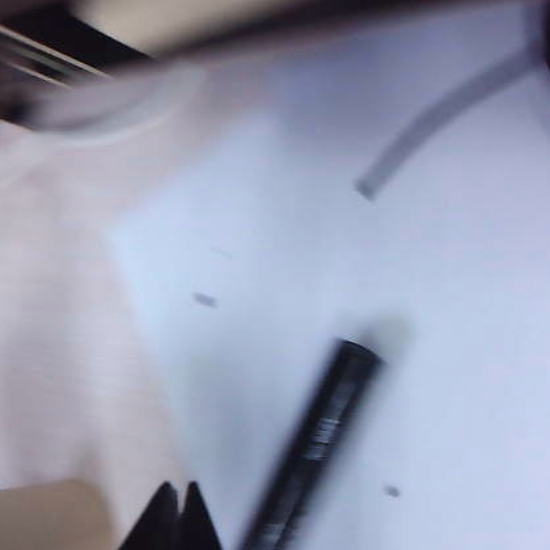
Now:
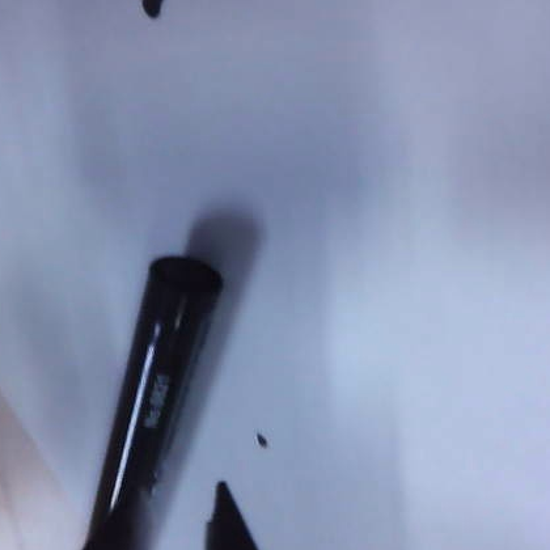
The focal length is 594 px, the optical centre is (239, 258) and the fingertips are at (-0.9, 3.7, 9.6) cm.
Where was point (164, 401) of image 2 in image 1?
[329, 439]
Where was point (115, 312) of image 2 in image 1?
[288, 386]
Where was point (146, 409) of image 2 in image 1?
[311, 444]
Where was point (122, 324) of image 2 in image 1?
[292, 395]
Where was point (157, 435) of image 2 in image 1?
[317, 467]
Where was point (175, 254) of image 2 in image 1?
[349, 340]
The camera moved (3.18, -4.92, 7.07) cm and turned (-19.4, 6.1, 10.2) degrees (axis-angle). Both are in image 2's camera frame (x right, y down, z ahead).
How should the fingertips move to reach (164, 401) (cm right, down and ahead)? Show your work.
In image 1: (329, 439)
Lens distortion: small
Without the rotation = (329, 439) rotated by (19.4, -6.1, -10.2) degrees = (274, 220)
Parallax in y = 220 - 401 = -181 px
Pixels from centre = 220 - 258 = -38 px
Depth = (focal length × move down - pixels from centre × move ahead) / parallax = (594 × (-4.92) - (-38) × 7.07) / (-181) = (-2922.48 - (-268.66)) / (-181) = -2653.82 / (-181) = 14.7 cm
Right of the camera = (x - centre x) × depth / focal length = (164 - 239) × 14.7 / 594 = -1.9 cm
Down from the camera = (y - centre y) × depth / focal length = (401 - 258) × 14.7 / 594 = 3.5 cm
Offset = (right, down, depth) - fingertips = (-1.9, 3.5, 14.7) - (-0.9, 3.7, 9.6) = (-1.0, -0.2, 5.1) cm
Between the fingers? no
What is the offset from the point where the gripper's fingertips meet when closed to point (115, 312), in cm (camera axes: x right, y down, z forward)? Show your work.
In image 1: (288, 386)
Lens distortion: small
Without the rotation = (288, 386) rotated by (19.4, -6.1, -10.2) degrees = (228, 178)
Parallax in y = 178 - 312 = -134 px
Pixels from centre = 178 - 258 = -80 px
Depth = (focal length × move down - pixels from centre × move ahead) / parallax = (594 × (-4.92) - (-80) × 7.07) / (-134) = (-2922.48 - (-565.6)) / (-134) = -2356.88 / (-134) = 17.6 cm
Right of the camera = (x - centre x) × depth / focal length = (115 - 239) × 17.6 / 594 = -3.7 cm
Down from the camera = (y - centre y) × depth / focal length = (312 - 258) × 17.6 / 594 = 1.6 cm
Offset = (right, down, depth) - fingertips = (-3.7, 1.6, 17.6) - (-0.9, 3.7, 9.6) = (-2.8, -2.1, 8.0) cm
Between the fingers? no
